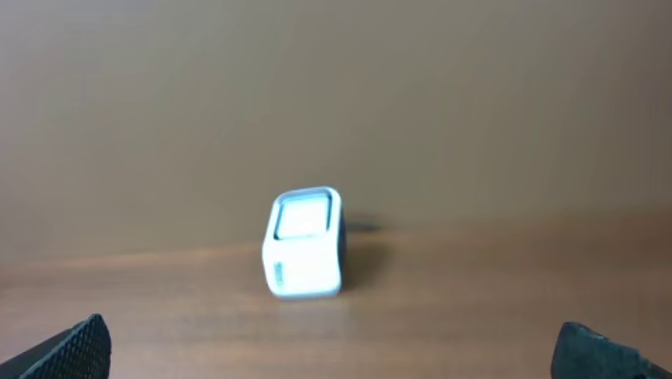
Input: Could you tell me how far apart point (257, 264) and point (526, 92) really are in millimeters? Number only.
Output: 412
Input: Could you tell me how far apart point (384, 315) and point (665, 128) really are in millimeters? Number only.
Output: 396
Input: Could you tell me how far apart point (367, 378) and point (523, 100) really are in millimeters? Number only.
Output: 369
